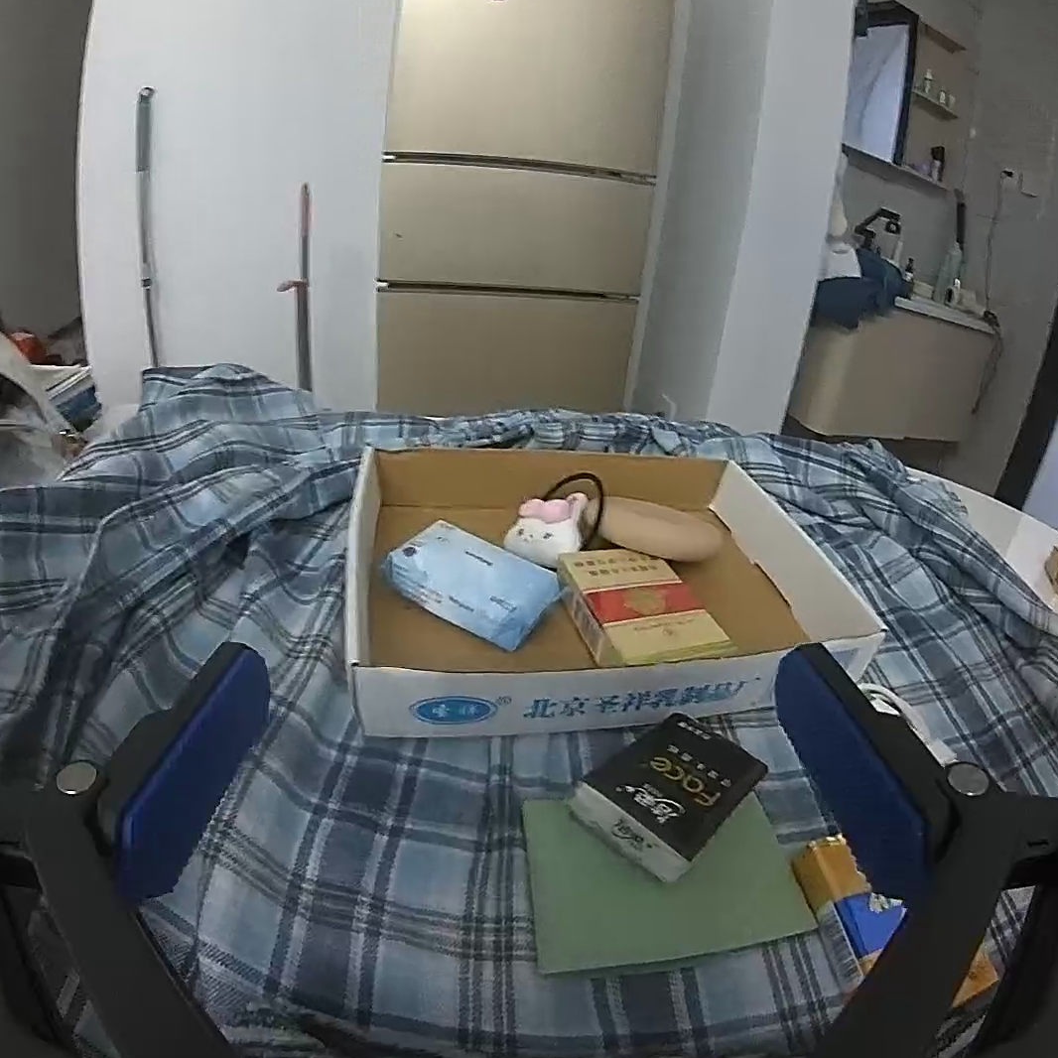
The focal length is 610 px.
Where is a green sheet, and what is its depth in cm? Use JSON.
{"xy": [609, 918], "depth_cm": 15.4}
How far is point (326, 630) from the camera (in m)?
0.26
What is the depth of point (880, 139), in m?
1.60
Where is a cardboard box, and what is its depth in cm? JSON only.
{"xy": [422, 676], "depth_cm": 19.9}
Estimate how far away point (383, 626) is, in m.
0.27
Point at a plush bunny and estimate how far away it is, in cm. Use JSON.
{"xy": [543, 533], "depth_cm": 32.2}
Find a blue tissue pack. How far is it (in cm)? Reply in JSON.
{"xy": [455, 573], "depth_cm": 28.0}
